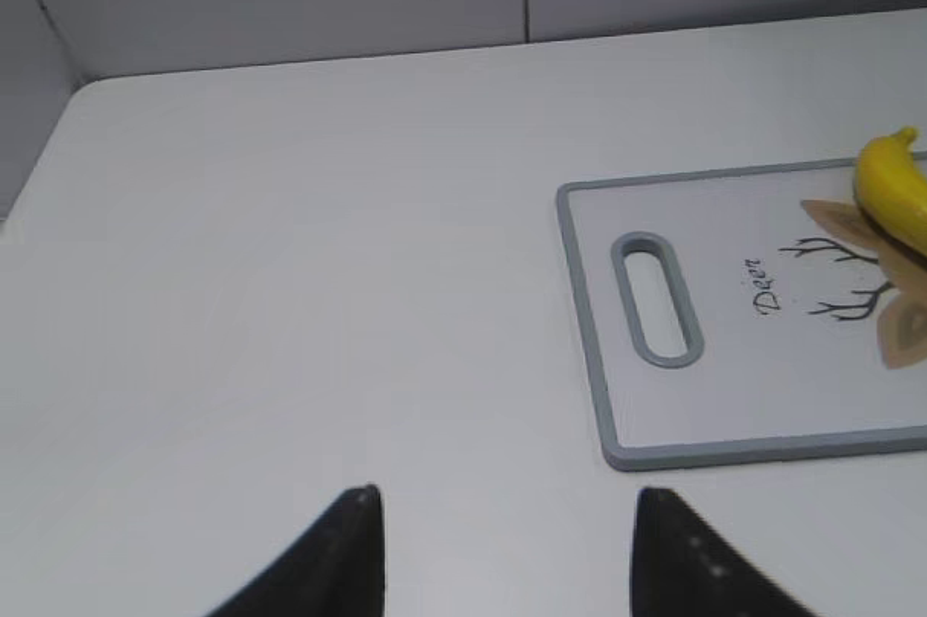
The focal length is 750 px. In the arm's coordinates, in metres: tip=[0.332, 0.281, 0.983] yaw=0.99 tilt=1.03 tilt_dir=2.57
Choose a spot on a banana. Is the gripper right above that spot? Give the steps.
Banana: at (924, 217)
Spot straight below the gripper: below the picture
Error right in the picture ≈ 0.241 m
Error up in the picture ≈ 0.279 m
Picture right, in the arm's axes = (cos(yaw), sin(yaw)) = (cos(0.99), sin(0.99)) = (0.549, 0.836)
Picture up, in the arm's axes = (-sin(yaw), cos(yaw)) = (-0.836, 0.549)
Move = error right · picture right + error up · picture up = 0.241 · (0.549, 0.836) + 0.279 · (-0.836, 0.549) = (-0.101, 0.355) m
Target = tip + move = (0.332, 0.281) + (-0.101, 0.355) = (0.231, 0.636) m
Length of the move = √((-0.101)² + 0.355²) = 0.369 m
Lined up (within 0.02 m)? 0.369 ≥ 0.02, so no
